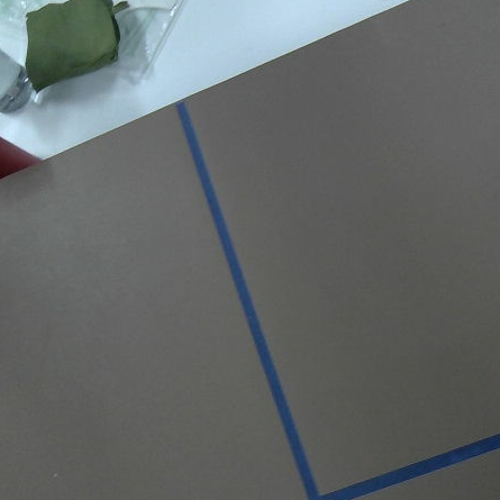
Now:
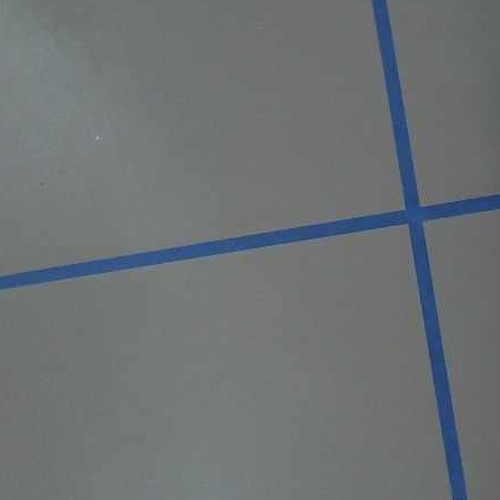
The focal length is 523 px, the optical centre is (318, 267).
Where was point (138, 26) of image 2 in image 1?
[79, 377]
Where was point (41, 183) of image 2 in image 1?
out of view
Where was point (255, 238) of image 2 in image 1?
out of view
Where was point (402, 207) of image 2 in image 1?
[305, 498]
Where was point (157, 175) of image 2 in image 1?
out of view
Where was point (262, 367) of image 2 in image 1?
out of view
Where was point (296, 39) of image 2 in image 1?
[200, 369]
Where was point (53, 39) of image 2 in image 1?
[15, 397]
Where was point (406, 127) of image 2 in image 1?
[296, 428]
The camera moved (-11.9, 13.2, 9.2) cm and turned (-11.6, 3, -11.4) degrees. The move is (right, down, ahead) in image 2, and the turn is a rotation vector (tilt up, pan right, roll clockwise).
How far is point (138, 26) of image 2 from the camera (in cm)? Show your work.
Same point in image 1: (79, 377)
Lens distortion: small
Without the rotation = (79, 377) rotated by (11.6, -3, 11.4) degrees = (42, 219)
Parallax in y = 219 − 26 = 193 px
Pixels from centre = 219 − 267 = -48 px
Depth = (focal length × move down − pixels from centre × move ahead) ÷ parallax = (523 × 13.2 − (-48) × 9.2) ÷ 193 = (6903.6 − (-441.6)) ÷ 193 = 7345.2 ÷ 193 = 38.1 cm
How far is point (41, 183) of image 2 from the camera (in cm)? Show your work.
Same point in image 1: out of view, so can't triangulate
Estimated depth ≈ 38.4 cm
